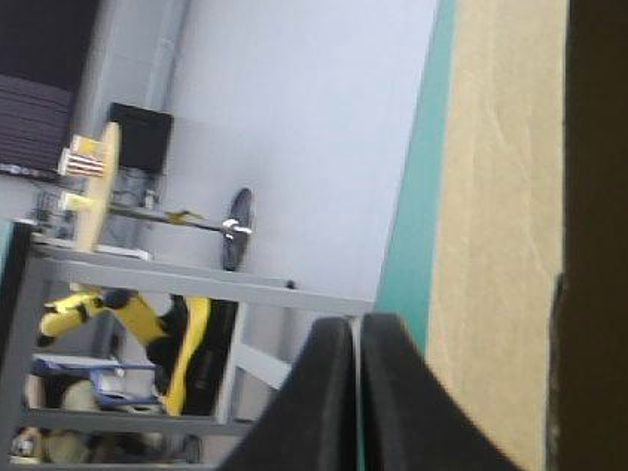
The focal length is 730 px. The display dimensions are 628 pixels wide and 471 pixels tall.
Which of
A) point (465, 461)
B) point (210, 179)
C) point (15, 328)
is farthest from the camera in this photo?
point (210, 179)

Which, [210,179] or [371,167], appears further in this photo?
[210,179]

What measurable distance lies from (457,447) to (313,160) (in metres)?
3.336

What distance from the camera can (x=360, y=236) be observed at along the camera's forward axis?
2.857m

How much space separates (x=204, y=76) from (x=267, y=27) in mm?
1251

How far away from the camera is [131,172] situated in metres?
6.332

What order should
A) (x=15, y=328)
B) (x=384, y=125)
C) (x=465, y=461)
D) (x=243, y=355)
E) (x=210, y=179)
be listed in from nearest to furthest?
(x=465, y=461) < (x=15, y=328) < (x=384, y=125) < (x=243, y=355) < (x=210, y=179)

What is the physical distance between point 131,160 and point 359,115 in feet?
12.141

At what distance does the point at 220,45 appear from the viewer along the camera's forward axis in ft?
16.963

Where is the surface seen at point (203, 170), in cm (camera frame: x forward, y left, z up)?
(506.8, 76.0, 44.7)

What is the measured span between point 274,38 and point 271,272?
4.636 feet

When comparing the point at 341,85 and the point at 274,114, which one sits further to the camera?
the point at 274,114

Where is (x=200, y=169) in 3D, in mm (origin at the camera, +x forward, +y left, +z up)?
(5167, 795, 466)

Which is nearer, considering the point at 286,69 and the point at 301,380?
the point at 301,380

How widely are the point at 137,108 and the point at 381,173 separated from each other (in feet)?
13.305

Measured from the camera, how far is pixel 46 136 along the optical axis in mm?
6213

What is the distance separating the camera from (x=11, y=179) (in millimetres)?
6200

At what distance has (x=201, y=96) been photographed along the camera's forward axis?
17.888 ft

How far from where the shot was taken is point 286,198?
3.626 meters

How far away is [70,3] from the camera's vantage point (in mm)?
6061

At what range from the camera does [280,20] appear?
4118mm

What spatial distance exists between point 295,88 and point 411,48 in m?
1.152

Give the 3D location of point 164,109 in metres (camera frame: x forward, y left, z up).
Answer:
(6.408, 1.300, 1.098)
